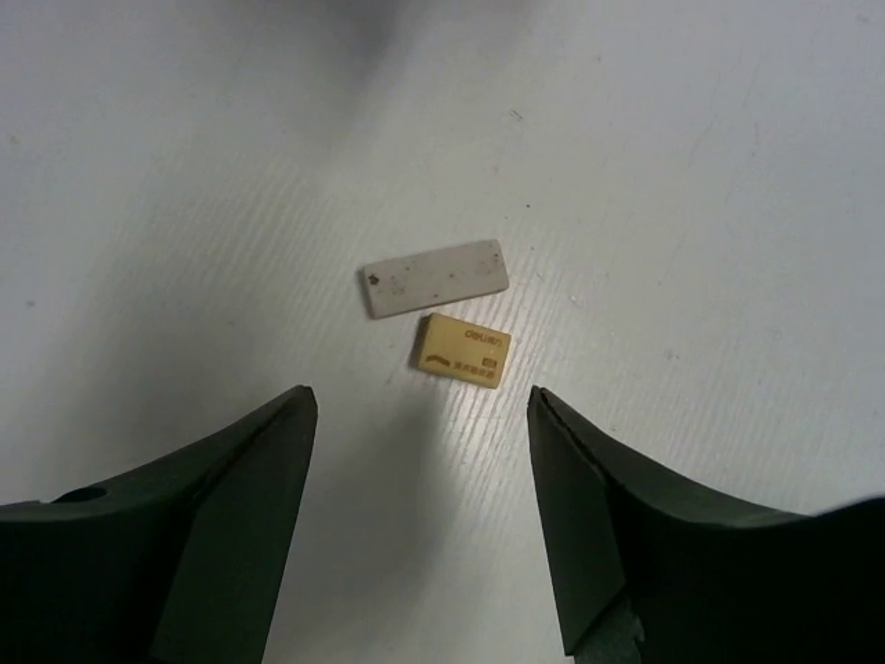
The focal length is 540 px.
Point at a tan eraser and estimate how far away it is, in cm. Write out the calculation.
Pixel: (463, 349)
Endpoints: (452, 377), (467, 323)
Apparent size = √((467 - 452)² + (377 - 323)²) = 56 px
Real size ≈ 2.1 cm
Depth = focal length · real size / apparent size = 540 · 2.1 / 56 = 20.2 cm
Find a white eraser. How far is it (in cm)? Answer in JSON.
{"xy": [433, 277], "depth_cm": 20.5}
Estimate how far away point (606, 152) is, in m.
0.233
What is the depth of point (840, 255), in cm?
25.1
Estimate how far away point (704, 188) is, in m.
0.240
